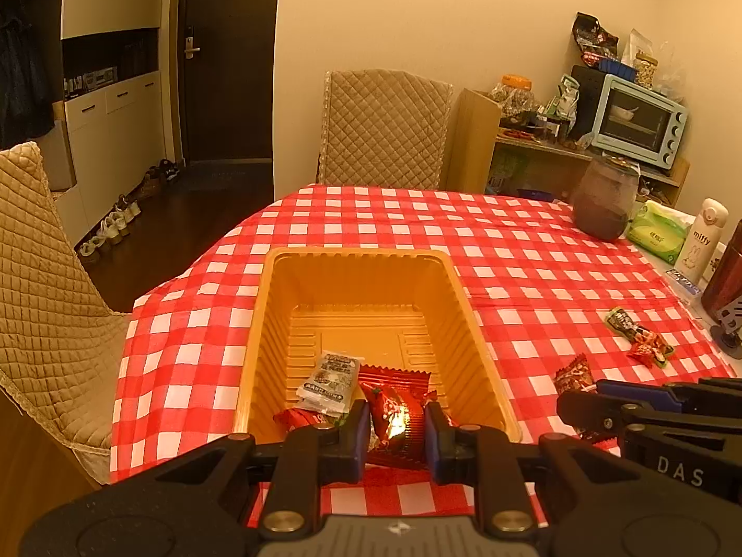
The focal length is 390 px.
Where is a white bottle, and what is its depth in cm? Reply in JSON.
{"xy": [700, 244], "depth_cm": 59.5}
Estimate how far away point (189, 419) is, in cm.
32.2
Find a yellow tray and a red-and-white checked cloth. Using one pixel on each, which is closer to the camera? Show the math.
Yellow tray: at (392, 308), depth ≈ 48.0 cm
Red-and-white checked cloth: at (540, 284), depth ≈ 56.6 cm
Compare the depths: 48.0 < 56.6
Closer: yellow tray
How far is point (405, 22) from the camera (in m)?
1.16
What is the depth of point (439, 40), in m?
1.21
